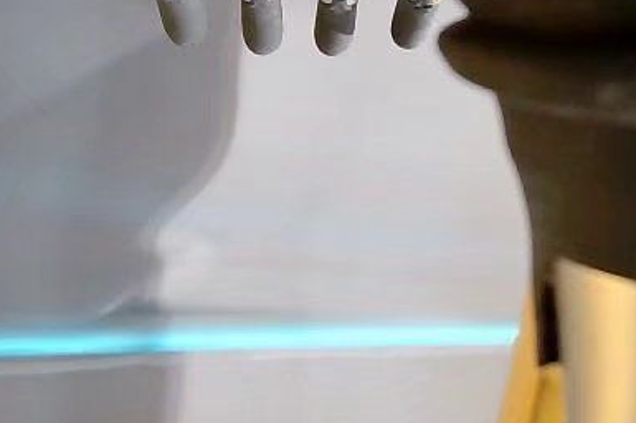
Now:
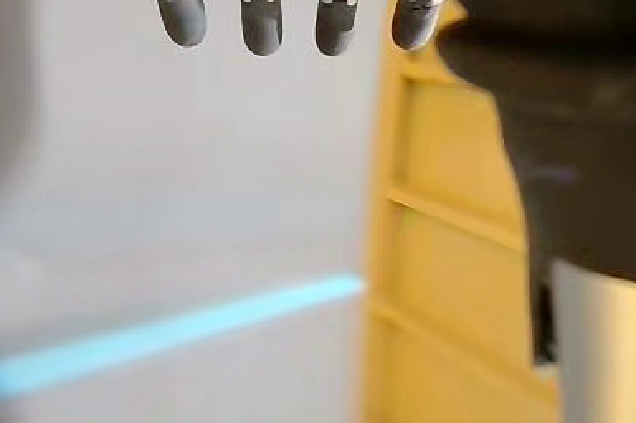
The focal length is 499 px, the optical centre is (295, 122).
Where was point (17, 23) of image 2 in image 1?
[222, 48]
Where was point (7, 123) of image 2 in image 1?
[205, 128]
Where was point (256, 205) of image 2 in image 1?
[409, 232]
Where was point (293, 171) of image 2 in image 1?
[449, 203]
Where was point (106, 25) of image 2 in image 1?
[290, 52]
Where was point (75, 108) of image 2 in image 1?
[257, 121]
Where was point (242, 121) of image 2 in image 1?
[401, 148]
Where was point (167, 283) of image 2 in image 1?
[317, 291]
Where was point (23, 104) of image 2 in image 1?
[219, 115]
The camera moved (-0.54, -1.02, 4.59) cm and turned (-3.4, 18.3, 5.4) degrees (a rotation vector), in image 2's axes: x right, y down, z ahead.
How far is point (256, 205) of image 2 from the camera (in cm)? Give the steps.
In image 1: (409, 232)
Lens distortion: small
With the camera's turn undone = (409, 232) rotated by (3.4, -18.3, -5.4) degrees = (256, 196)
Disparity in y = 196 − 205 = -9 px, too small to triangulate
Estimated depth ≈ 83.5 cm
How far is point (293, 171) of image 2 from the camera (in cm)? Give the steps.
In image 1: (449, 203)
Lens distortion: small
With the camera's turn undone = (449, 203) rotated by (3.4, -18.3, -5.4) degrees = (290, 163)
Disparity in y = 163 − 171 = -8 px, too small to triangulate
Estimated depth ≈ 86.3 cm
